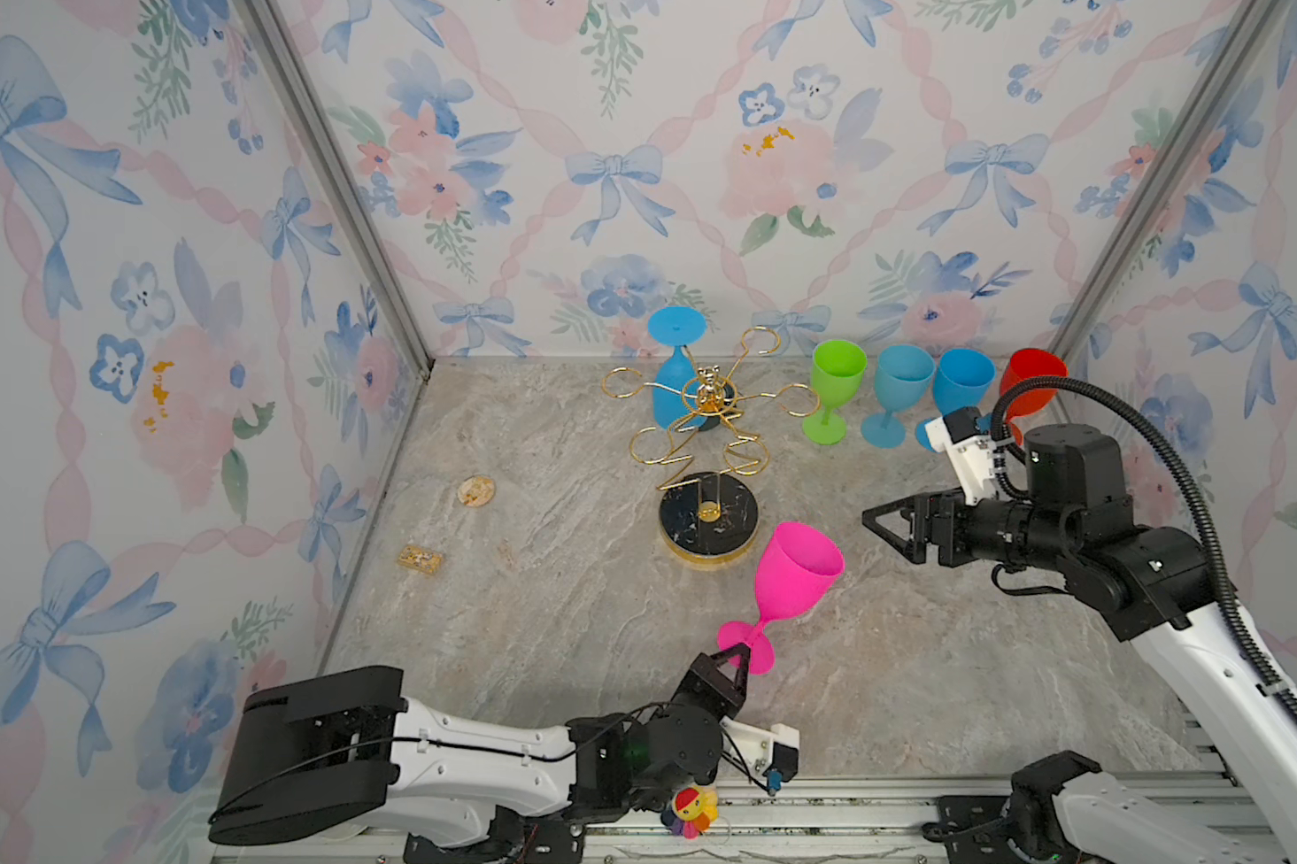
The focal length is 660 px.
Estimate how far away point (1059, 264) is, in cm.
110.7
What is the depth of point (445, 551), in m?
0.98
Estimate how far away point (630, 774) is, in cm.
58.4
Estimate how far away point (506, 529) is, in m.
1.01
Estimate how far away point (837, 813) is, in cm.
77.7
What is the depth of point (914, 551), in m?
0.61
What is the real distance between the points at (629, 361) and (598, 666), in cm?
58.1
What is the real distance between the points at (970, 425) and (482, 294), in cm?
86.5
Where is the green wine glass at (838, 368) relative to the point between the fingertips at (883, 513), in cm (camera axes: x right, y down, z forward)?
1.6, -18.3, 30.3
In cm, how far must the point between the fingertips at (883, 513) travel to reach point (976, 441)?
13.1
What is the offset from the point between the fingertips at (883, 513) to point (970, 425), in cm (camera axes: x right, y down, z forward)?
6.3, -9.4, -7.5
